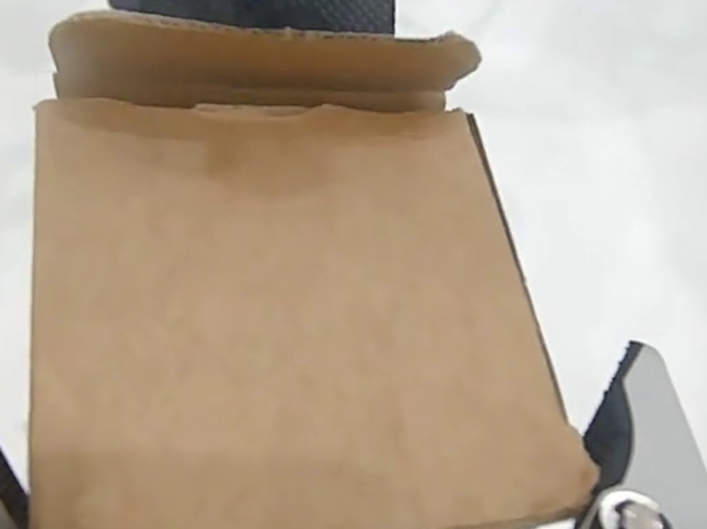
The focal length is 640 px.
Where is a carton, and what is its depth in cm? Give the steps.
Position in the image: (264, 323)
Opposite edges: (31, 311), (530, 299)
Size in pixels = sqrt((530 - 31)**2 + (311 - 299)**2) = 499 px
Actual size ~ 7.8 cm
Distance from the camera = focal length * actual size / size in pixels = 640 * 7.8 / 499 = 10.0 cm
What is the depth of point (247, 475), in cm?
8.6
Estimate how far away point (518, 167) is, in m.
0.233
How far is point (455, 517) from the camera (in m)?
0.088
